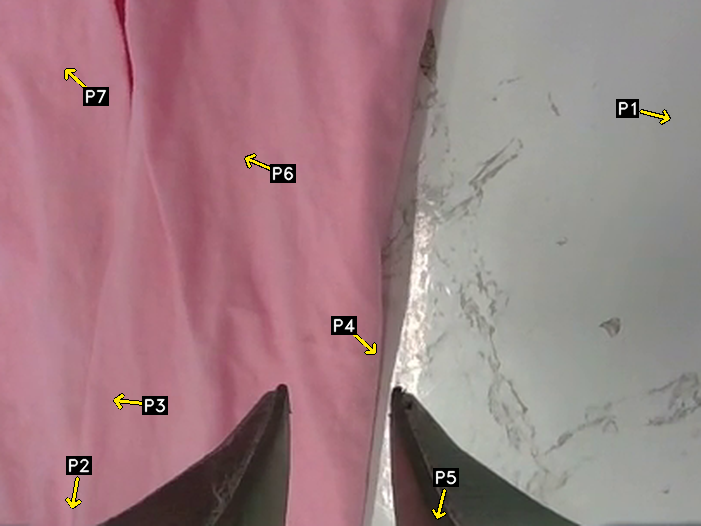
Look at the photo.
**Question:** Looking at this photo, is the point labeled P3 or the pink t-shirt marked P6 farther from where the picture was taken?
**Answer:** point labeled P3

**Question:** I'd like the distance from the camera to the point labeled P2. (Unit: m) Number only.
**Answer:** 0.299

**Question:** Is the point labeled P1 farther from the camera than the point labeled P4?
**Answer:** No.

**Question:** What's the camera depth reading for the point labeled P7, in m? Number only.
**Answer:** 0.260

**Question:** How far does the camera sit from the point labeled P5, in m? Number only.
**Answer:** 0.080

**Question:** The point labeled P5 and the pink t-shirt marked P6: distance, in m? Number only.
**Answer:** 0.173

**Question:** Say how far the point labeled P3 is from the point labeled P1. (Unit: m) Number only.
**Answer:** 0.227

